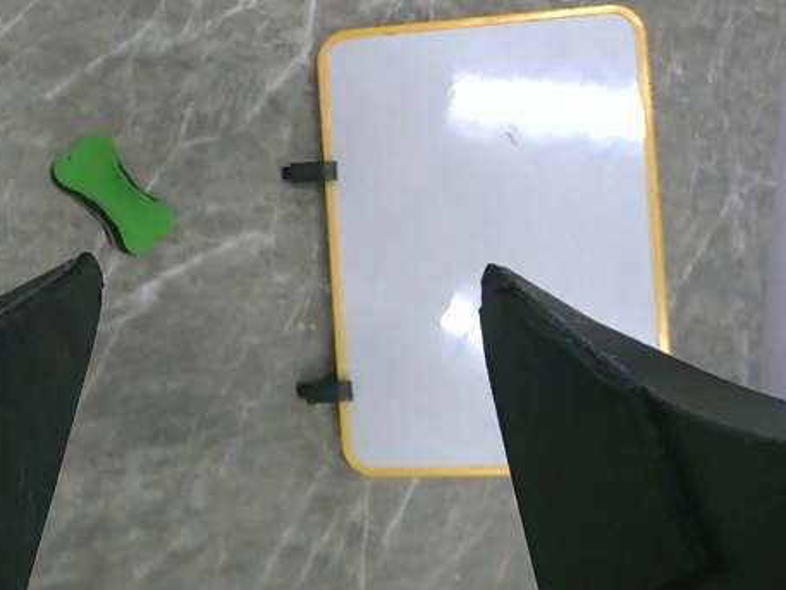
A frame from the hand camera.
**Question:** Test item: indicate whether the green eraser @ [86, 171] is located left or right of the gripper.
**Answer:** Left.

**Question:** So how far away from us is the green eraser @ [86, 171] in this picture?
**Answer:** 38.6 centimetres.

